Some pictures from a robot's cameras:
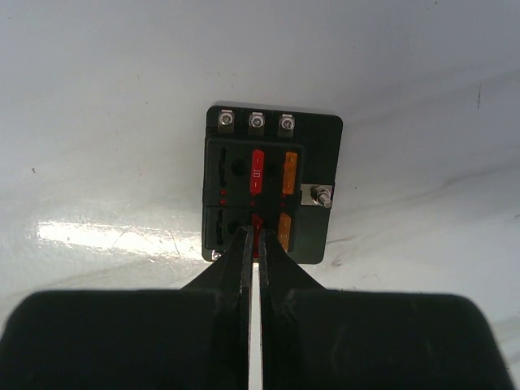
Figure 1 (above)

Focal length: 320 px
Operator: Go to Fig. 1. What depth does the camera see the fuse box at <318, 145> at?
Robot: Roughly 170 mm.
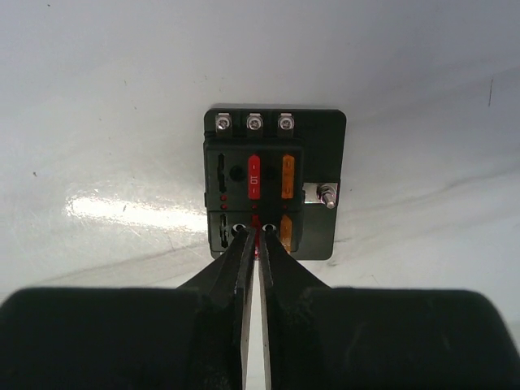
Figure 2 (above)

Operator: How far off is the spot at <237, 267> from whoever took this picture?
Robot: Approximately 95 mm.
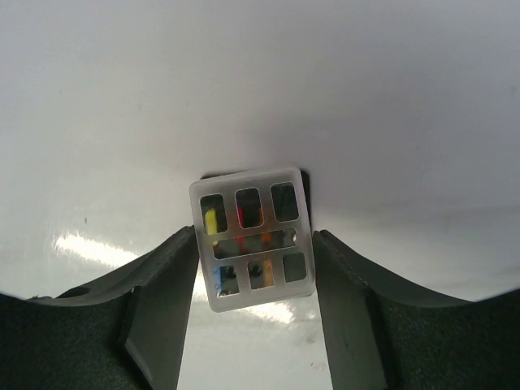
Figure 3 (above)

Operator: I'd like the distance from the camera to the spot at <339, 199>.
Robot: Somewhere near 207 mm.
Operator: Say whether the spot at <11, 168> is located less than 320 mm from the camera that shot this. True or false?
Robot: True
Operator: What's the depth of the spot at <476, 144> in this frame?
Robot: The camera is 201 mm from the spot at <476, 144>.
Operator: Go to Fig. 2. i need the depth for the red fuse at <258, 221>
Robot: Approximately 165 mm.
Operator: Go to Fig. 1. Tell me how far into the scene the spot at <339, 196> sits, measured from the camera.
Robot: Its depth is about 183 mm.
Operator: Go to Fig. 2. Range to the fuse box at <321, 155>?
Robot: 165 mm, roughly.
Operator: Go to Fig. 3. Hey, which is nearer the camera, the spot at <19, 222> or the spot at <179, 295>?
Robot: The spot at <179, 295> sits closer.
